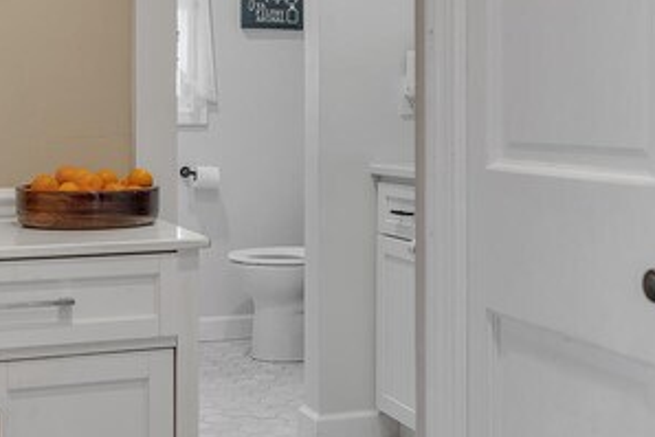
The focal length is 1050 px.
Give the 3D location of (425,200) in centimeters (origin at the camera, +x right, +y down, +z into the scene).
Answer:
(15, -3, 164)

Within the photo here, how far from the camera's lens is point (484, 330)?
1518mm

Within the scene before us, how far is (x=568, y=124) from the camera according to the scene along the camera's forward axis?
4.28ft

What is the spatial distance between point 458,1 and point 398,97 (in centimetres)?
213

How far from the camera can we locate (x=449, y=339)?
1596 mm

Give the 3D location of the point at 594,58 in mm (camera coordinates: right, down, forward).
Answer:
(318, -192, 1255)

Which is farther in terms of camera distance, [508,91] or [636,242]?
[508,91]

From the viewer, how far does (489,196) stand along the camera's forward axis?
4.87 feet

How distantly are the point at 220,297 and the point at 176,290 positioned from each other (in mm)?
3510

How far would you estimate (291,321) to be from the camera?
4941 millimetres

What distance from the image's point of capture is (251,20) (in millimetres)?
5417

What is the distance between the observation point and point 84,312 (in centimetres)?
186

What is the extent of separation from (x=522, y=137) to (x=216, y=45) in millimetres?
4132

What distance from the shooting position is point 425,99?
1635 millimetres

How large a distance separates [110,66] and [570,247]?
1.36 metres

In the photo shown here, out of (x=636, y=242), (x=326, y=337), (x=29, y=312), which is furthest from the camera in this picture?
(x=326, y=337)

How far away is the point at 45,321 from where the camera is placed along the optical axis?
72.1 inches

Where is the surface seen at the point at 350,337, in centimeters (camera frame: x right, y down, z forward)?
(8, 41, 364)

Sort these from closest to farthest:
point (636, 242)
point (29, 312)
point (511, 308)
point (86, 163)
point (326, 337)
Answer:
point (636, 242)
point (511, 308)
point (29, 312)
point (86, 163)
point (326, 337)

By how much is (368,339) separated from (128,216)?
1.76m

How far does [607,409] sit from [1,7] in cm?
159

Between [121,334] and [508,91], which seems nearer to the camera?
[508,91]

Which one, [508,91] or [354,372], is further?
[354,372]
